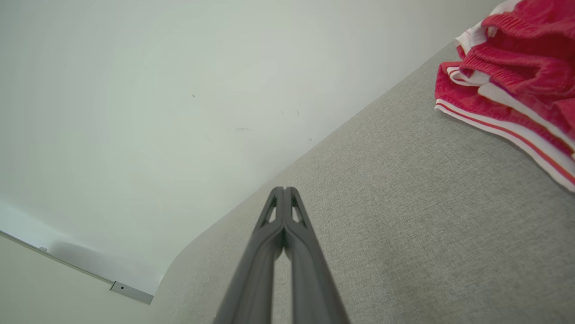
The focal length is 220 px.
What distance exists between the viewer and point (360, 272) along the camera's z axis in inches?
7.44

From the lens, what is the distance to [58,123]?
435mm

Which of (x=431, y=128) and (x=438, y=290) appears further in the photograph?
(x=431, y=128)

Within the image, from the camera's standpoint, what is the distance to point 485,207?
5.97 inches

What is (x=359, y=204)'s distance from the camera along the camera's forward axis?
0.234 meters

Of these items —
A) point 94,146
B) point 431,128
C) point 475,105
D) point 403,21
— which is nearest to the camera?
point 475,105

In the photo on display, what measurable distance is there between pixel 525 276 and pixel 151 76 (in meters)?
0.532

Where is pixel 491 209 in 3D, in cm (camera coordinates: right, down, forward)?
(14.4, 3.4, 14.8)

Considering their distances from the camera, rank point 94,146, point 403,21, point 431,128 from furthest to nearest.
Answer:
point 94,146 > point 403,21 > point 431,128

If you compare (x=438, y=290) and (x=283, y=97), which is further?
(x=283, y=97)

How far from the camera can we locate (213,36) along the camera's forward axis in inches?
15.01

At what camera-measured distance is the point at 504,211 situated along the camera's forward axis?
0.142m

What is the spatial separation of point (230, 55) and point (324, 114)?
209mm

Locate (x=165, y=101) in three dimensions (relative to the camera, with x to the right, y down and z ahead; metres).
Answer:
(-0.236, -0.117, 0.428)

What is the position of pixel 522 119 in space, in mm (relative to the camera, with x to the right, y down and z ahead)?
(165, -29, 146)

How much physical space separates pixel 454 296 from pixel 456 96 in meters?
0.159

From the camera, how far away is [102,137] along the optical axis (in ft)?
1.493

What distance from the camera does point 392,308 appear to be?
6.10 inches

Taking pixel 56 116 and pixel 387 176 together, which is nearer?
pixel 387 176

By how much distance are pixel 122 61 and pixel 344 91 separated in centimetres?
41.5

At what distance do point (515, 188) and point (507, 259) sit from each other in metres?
0.052

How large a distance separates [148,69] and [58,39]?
0.160 m

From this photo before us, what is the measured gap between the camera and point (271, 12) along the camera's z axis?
0.369m
